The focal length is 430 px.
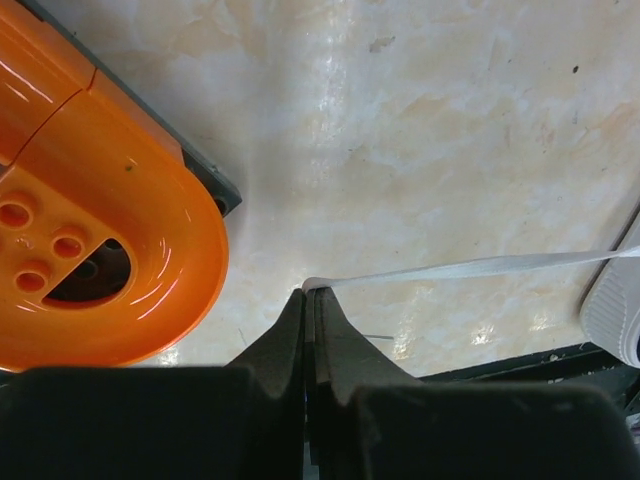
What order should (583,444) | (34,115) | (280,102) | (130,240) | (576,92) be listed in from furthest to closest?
(576,92) → (280,102) → (130,240) → (34,115) → (583,444)

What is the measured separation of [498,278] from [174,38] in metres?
0.215

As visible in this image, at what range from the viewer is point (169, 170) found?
0.127m

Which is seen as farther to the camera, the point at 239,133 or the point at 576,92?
the point at 576,92

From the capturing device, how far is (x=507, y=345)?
12.11 inches

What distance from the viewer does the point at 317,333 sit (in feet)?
0.335

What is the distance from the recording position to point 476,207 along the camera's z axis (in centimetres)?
21.9

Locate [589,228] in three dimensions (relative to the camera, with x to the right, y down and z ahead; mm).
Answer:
(163, -7, 263)

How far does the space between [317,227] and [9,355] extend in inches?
4.81

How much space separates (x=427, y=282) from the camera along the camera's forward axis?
0.781 ft

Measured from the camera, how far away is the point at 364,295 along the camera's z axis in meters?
0.226

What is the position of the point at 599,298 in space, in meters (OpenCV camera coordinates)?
(0.187, 0.039, 0.290)

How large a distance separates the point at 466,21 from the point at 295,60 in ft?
0.223

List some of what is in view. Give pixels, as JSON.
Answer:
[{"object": "lace", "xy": [503, 264]}]

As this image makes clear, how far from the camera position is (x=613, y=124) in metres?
0.219

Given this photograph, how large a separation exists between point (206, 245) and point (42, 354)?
6.9cm

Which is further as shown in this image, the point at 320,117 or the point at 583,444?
the point at 320,117

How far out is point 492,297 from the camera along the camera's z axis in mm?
268
